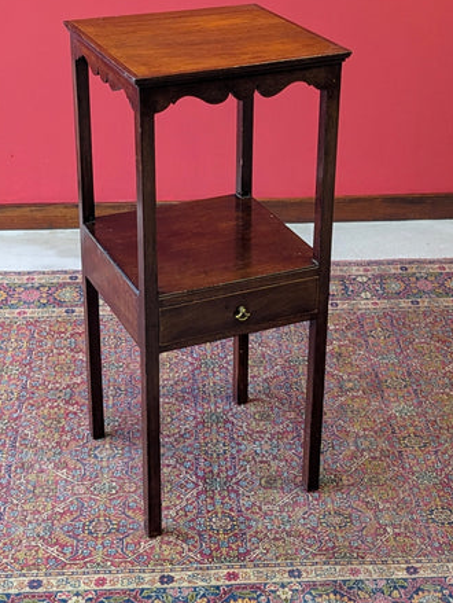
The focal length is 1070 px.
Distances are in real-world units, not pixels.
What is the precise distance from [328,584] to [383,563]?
0.48ft

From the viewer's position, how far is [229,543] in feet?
8.18

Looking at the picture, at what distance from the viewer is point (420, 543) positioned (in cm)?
251

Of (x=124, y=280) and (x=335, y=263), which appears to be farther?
(x=335, y=263)

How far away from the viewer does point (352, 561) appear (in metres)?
2.45

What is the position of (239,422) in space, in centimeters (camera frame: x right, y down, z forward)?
(3, 33, 292)

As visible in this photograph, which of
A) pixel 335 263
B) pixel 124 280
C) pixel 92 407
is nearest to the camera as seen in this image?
pixel 124 280

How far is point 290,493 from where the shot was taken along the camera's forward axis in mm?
2659

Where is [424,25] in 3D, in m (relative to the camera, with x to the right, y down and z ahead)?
(0.72, -0.99, 3.82)

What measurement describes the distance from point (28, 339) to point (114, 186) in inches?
36.1

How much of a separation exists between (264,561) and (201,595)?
18 centimetres

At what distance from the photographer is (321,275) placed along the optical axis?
2.38m

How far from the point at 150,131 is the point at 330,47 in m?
0.44

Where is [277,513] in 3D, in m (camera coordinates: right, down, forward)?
(0.12, 0.50, 2.59)

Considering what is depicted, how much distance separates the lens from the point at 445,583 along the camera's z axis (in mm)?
2389

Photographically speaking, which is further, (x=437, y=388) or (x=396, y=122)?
(x=396, y=122)

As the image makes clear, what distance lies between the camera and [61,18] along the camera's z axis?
3.70 meters

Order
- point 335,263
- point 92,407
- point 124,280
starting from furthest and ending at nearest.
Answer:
point 335,263 > point 92,407 > point 124,280

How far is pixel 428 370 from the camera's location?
315 centimetres

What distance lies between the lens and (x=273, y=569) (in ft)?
7.93

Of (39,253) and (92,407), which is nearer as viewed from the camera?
(92,407)

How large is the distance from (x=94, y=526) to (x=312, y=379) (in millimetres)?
618

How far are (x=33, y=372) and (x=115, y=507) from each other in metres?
0.66
